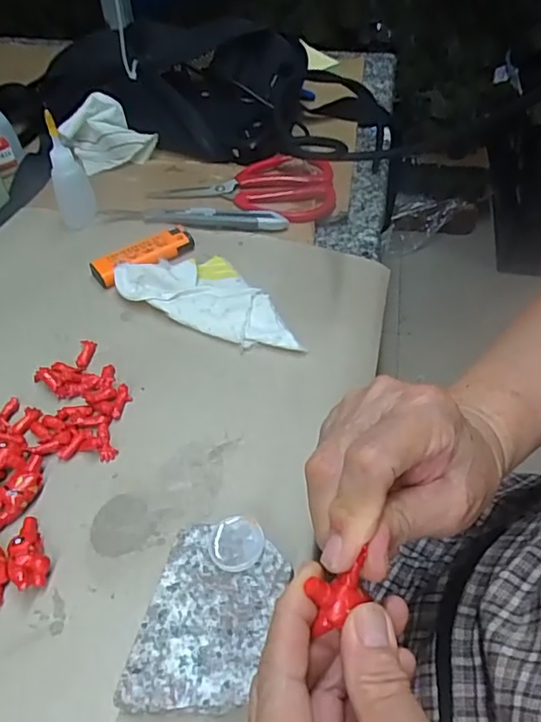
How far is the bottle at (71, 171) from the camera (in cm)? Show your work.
Edge pixels: (47, 109), (80, 229)
Actual size across the line of sight: about 9.9 cm
Size in pixels = sqrt((80 - 47)^2 + (229 - 109)^2) = 124 px
Focal length: about 560 px
Depth = focal length * actual size / size in pixels = 560 * 9.9 / 124 = 44.7 cm
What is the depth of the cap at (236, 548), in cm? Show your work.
Edge pixels: (208, 543), (265, 543)
Actual size across the line of sight: about 2.8 cm
Size in pixels = 265 - 208 = 57 px
Depth = focal length * actual size / size in pixels = 560 * 2.8 / 57 = 27.5 cm
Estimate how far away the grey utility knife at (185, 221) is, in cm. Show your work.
Edge pixels: (100, 213), (289, 224)
Actual size across the line of sight: about 15.6 cm
Size in pixels = sqrt((289 - 100)^2 + (224 - 213)^2) = 189 px
Depth = focal length * actual size / size in pixels = 560 * 15.6 / 189 = 46.2 cm
